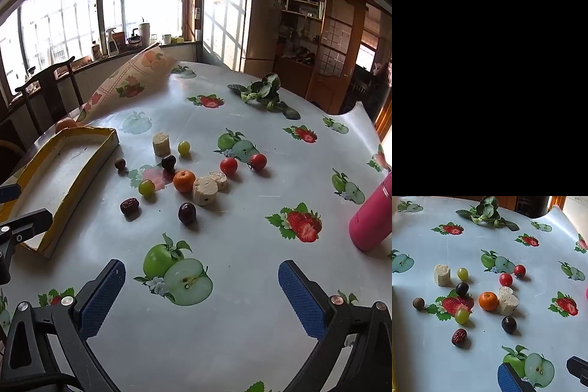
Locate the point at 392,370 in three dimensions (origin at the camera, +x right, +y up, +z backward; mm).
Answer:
(-117, -94, -164)

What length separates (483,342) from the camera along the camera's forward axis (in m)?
0.265

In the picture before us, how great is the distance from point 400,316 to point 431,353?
9.6 cm

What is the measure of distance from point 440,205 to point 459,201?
7.6 centimetres

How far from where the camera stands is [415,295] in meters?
0.307

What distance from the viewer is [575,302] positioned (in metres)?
0.386

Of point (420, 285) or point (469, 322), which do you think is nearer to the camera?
point (469, 322)

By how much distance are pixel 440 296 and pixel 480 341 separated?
4.74 inches

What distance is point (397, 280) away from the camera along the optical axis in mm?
326

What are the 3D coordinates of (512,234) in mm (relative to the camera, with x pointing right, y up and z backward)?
(84, 199, -540)

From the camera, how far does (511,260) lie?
17.55 inches

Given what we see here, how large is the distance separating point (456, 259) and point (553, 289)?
0.820ft

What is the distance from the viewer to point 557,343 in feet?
0.949

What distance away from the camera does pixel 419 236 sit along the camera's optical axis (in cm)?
41.6

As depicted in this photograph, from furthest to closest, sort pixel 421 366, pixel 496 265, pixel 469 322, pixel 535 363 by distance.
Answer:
pixel 496 265, pixel 469 322, pixel 535 363, pixel 421 366

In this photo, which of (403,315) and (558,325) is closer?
(403,315)

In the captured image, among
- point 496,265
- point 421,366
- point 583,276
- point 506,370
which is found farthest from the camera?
point 583,276

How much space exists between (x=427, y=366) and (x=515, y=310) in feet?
0.645

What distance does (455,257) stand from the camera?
40.0cm

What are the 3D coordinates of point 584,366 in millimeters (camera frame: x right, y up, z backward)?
(91, -58, -125)

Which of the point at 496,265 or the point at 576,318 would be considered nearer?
the point at 576,318

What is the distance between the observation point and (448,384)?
20.3 cm

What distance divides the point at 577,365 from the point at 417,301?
0.263m
